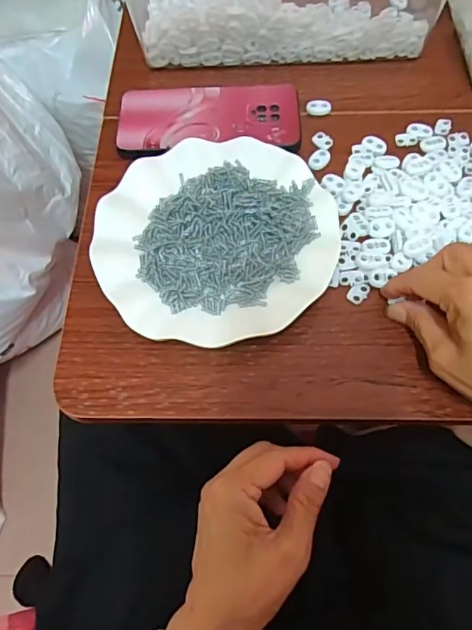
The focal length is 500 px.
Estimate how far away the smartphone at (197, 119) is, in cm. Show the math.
Opposite edges: (118, 123), (299, 116)
Actual span parallel to the image plane ≈ 16.5 cm
Apparent span = √((299 - 118)² + (123 - 116)²) = 181 px
Distance from the camera = focal length · actual span / apparent span = 500 · 16.5 / 181 = 45.6 cm
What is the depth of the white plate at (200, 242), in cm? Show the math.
Opposite edges: (89, 245), (340, 245)
Actual span parallel to the image plane ≈ 19.7 cm
Apparent span = 340 - 89 = 251 px
Distance from the camera = focal length · actual span / apparent span = 500 · 19.7 / 251 = 39.2 cm
